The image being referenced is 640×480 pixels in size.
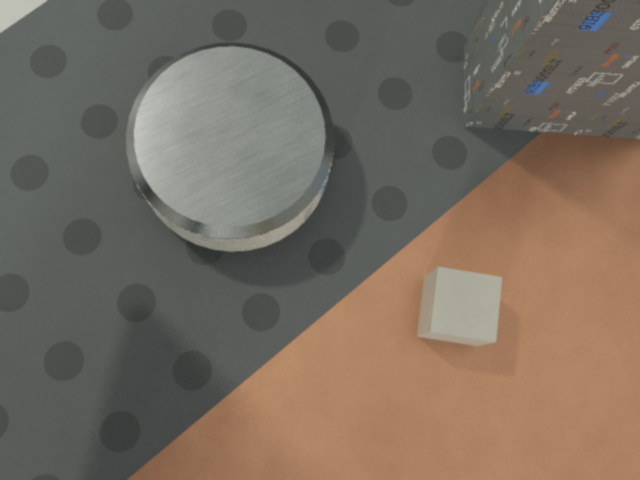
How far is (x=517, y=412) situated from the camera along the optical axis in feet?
0.974

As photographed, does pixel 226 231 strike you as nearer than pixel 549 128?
Yes

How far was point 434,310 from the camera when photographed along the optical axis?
277 millimetres

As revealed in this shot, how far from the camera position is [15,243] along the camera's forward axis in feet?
0.979

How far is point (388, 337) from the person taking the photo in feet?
0.985

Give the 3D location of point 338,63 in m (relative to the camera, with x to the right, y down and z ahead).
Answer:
(0.009, -0.084, 0.326)

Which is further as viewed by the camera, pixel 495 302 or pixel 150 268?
pixel 150 268

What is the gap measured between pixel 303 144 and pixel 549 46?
0.327 ft

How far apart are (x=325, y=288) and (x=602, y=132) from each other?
0.149 m

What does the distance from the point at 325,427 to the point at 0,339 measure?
0.466 ft

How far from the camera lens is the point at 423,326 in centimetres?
29.0

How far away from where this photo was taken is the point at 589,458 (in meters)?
0.295

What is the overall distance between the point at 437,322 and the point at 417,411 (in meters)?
0.045

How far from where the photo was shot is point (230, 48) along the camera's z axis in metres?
0.286

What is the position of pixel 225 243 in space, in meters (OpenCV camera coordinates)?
(-0.039, 0.001, 0.282)

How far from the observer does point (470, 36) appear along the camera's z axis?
0.319 meters

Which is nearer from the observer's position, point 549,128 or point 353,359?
point 353,359
